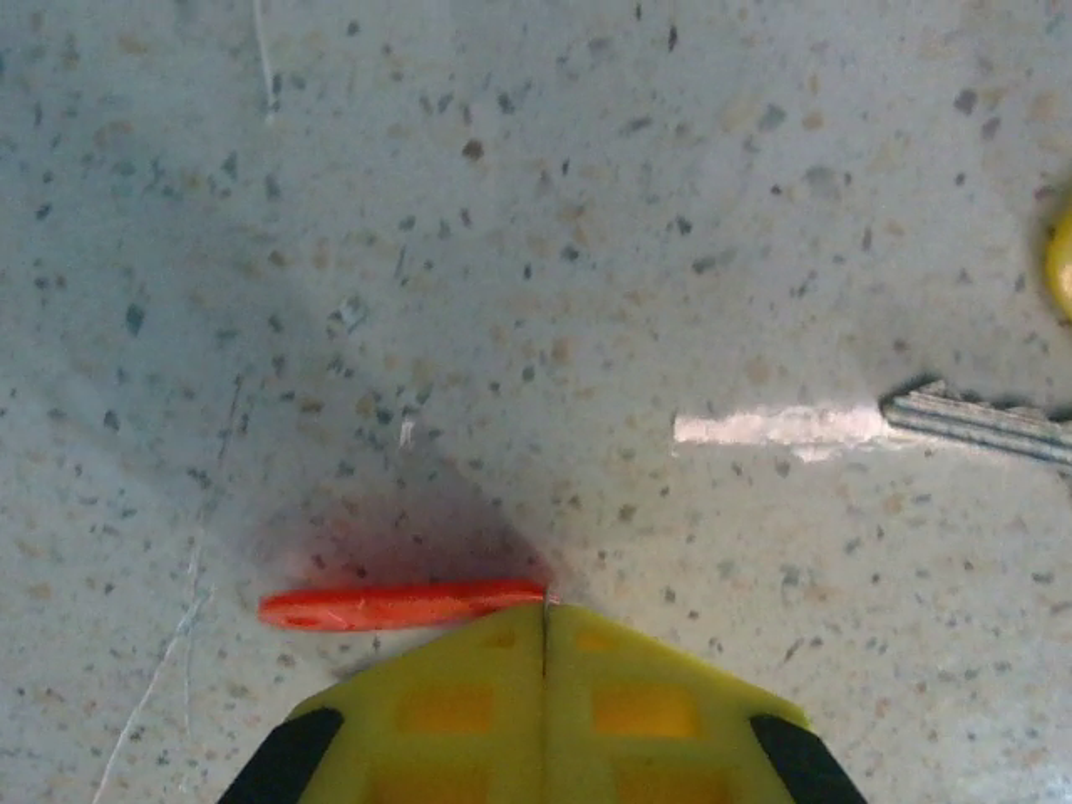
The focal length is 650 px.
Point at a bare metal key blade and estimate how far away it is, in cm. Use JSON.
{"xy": [980, 421], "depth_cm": 9.1}
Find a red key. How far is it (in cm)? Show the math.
Location: (404, 605)
Edges: (258, 615), (544, 598)
Size in the image = √((544 - 258)² + (615 - 598)²) = 287 px
True size ≈ 5.1 cm
Distance from the camera = focal length · true size / size in the image = 650 · 5.1 / 287 = 11.6 cm
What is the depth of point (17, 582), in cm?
11.6
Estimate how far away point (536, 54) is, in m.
0.074
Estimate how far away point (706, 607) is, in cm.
10.9
